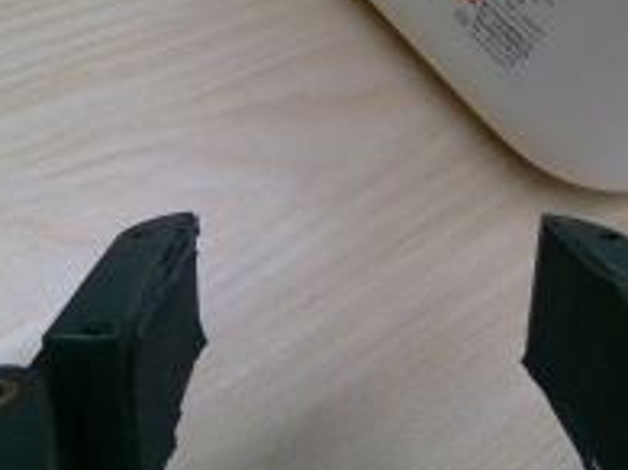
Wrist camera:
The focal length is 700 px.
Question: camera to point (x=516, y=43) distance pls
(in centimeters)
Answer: 14 centimeters or so.

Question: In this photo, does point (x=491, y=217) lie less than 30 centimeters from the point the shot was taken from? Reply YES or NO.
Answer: YES

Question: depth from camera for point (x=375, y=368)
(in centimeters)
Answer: Around 14 centimeters.

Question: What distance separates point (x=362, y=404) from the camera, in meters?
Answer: Looks like 0.14 meters.

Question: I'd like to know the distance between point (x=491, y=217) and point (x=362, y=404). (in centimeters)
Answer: Roughly 6 centimeters.

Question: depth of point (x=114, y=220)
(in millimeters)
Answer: Looks like 151 millimeters.

